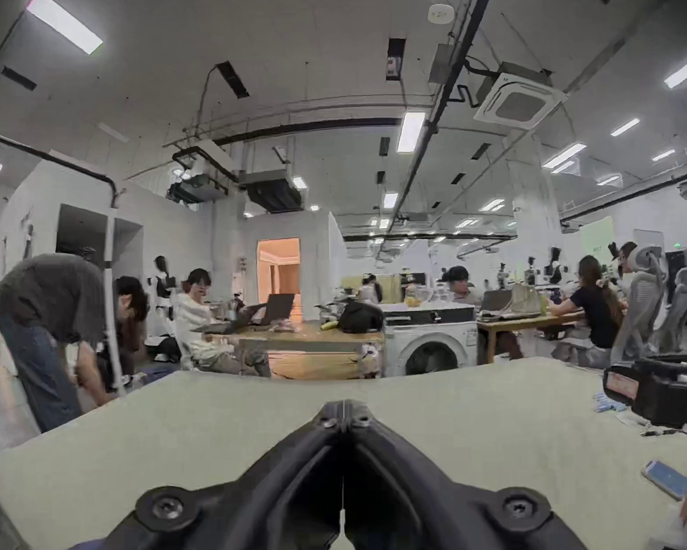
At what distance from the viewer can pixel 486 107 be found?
258.2 centimetres

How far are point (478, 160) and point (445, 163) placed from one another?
1.15 m

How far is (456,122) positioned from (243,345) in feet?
23.35

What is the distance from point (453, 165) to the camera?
7848 millimetres

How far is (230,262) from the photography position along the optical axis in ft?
19.35

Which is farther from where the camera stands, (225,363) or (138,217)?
(138,217)

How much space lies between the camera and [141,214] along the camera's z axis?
12.536ft

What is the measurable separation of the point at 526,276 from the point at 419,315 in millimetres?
4759

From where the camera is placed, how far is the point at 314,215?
21.851 feet

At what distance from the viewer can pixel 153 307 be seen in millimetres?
3020

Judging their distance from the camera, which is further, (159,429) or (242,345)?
(242,345)

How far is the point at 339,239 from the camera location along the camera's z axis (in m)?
7.82

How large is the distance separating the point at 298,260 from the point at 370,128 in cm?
406.5

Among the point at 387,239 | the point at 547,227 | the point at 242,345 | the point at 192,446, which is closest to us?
the point at 192,446

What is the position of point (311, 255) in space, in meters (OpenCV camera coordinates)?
(-0.817, -0.494, 6.529)

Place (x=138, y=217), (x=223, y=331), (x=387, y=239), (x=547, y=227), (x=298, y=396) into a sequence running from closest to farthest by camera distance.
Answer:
(x=298, y=396) < (x=223, y=331) < (x=138, y=217) < (x=547, y=227) < (x=387, y=239)

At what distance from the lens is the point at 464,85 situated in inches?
114.45

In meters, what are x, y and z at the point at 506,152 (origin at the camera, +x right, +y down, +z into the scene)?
(4.138, -3.190, 5.201)

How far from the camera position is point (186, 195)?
5.18m

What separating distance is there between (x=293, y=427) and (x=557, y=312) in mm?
1763

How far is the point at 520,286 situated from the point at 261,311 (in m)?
1.75

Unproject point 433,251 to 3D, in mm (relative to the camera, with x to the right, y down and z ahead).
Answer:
(3093, -835, 8480)

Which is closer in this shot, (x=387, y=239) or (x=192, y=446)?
(x=192, y=446)
